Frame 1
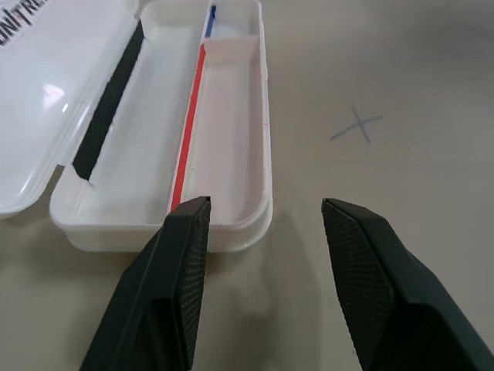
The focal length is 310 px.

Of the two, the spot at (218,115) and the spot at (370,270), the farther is the spot at (218,115).
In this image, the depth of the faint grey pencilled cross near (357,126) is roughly 16.1 cm.
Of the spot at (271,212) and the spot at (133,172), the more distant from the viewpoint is the spot at (133,172).
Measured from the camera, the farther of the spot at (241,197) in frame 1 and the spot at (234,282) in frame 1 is the spot at (241,197) in frame 1.
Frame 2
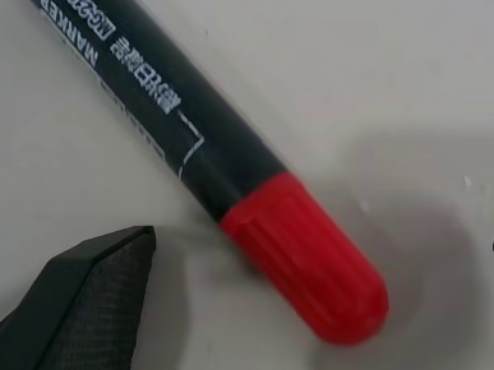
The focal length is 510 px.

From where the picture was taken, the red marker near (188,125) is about 9.6 cm away.
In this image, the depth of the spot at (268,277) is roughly 9.2 cm.
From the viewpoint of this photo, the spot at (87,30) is 10.2 cm away.
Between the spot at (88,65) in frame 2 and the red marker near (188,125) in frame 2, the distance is 2.6 cm.
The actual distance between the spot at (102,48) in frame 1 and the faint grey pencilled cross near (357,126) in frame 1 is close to 14.4 cm.
